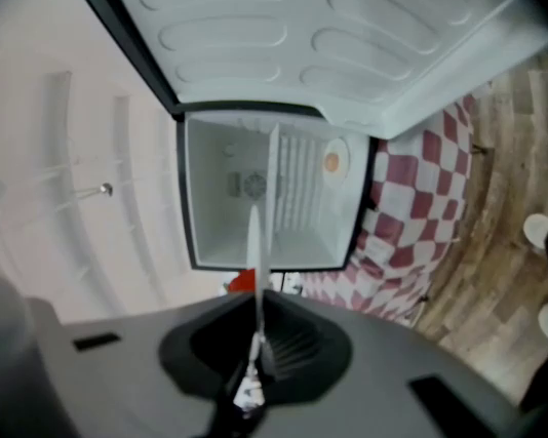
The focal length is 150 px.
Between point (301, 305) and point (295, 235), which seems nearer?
point (301, 305)

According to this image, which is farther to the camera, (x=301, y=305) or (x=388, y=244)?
(x=388, y=244)

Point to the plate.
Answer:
(255, 245)

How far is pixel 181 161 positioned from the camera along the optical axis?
280 millimetres

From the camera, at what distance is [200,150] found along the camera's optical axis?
32.7 centimetres

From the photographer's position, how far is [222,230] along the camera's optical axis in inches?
21.54

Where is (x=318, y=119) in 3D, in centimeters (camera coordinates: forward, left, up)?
(28.5, -9.6, 20.4)

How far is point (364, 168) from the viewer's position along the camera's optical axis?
13.34 inches

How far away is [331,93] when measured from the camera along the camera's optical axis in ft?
0.649

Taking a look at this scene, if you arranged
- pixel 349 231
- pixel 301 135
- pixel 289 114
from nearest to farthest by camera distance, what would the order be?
pixel 289 114
pixel 349 231
pixel 301 135

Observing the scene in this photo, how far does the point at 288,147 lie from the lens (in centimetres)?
49.2

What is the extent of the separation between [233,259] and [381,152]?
18.56 inches

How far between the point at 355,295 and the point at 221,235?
0.474 m

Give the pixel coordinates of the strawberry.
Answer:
(241, 283)

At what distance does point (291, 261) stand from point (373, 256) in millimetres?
215

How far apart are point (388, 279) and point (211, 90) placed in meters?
0.550

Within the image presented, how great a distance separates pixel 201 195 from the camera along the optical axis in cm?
36.3

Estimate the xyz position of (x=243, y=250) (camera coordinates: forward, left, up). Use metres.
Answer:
(0.453, 0.090, -0.096)

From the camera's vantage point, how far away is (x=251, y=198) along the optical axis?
0.536 meters
